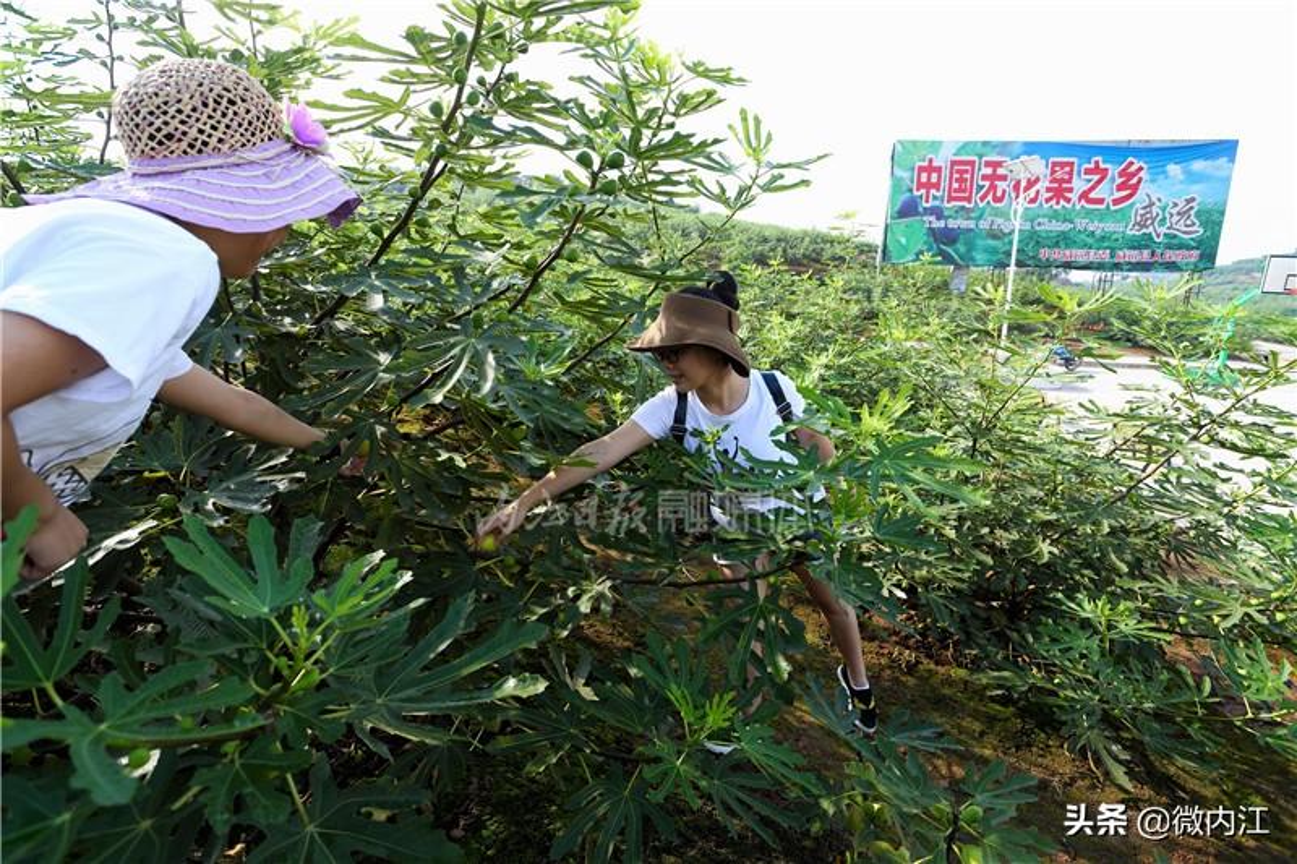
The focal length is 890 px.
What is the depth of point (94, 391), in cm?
132.5
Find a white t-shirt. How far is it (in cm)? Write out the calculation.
Position in the image: (733, 432)
Opposite edges: (641, 406), (822, 487)
Span in the image = √((822 - 641)² + (487 - 406)²) = 198 px
Real span ≈ 59.5 cm
Depth = focal length × real span / span in the image = 890 × 59.5 / 198 = 267.4 cm
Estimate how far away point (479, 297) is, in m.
2.087
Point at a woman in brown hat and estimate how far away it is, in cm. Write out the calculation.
Position in the image: (720, 425)
Opposite edges: (646, 331), (876, 727)
Span in the image = √((876 - 646)² + (727 - 331)²) = 458 px
Real span ≈ 131.4 cm
Depth = focal length × real span / span in the image = 890 × 131.4 / 458 = 255.3 cm
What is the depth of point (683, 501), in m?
2.342
